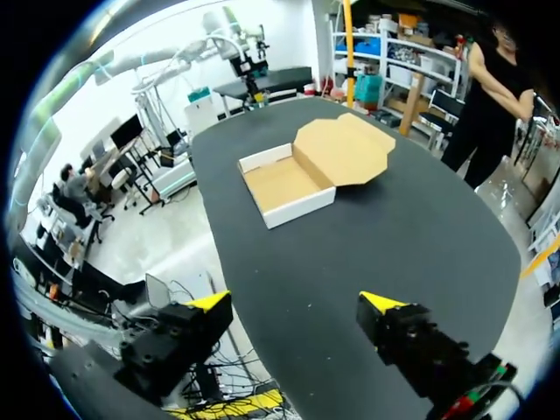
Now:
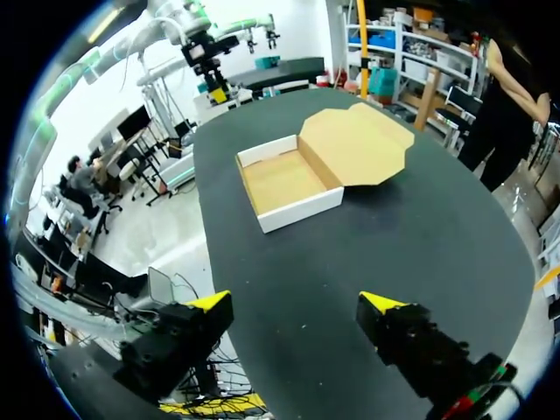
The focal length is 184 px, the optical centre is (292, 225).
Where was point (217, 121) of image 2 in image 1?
[214, 130]
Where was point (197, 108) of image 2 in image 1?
[188, 117]
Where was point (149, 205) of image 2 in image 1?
[141, 214]
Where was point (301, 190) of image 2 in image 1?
[298, 191]
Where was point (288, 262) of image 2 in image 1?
[291, 252]
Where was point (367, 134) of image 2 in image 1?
[355, 141]
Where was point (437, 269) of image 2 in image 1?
[421, 253]
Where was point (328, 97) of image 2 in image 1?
[318, 108]
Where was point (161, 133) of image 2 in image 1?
[153, 142]
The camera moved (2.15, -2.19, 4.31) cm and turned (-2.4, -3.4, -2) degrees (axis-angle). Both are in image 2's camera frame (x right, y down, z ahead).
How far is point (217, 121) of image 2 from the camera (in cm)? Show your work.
Same point in image 1: (214, 130)
Lens distortion: too large to triangulate
Depth by eye ≈ 62.8 cm
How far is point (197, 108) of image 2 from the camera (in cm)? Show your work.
Same point in image 1: (188, 117)
Lens distortion: too large to triangulate
Depth by eye ≈ 205.7 cm
